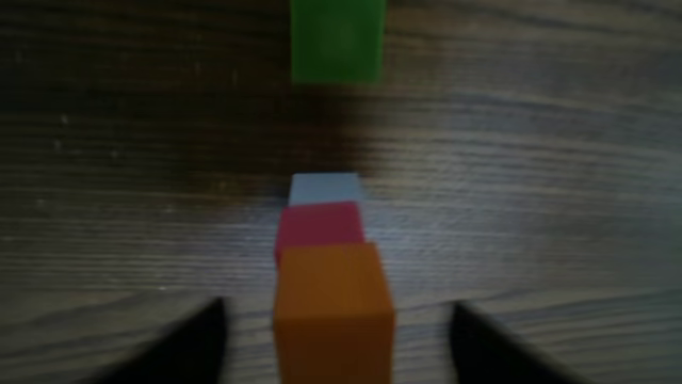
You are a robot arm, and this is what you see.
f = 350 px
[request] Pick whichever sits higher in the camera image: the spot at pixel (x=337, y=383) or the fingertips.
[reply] the fingertips
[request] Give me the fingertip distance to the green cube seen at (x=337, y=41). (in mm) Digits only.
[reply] 78
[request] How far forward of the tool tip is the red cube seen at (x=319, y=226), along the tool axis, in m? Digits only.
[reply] 0.017
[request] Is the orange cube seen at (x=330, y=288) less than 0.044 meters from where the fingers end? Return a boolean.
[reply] true
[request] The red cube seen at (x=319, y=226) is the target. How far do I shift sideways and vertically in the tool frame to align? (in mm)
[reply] left 6; up 20
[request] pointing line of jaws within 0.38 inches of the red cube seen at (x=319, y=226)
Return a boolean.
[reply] false
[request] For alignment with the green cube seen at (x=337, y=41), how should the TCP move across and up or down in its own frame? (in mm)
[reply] left 1; up 70
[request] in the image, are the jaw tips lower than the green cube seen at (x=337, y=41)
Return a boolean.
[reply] true
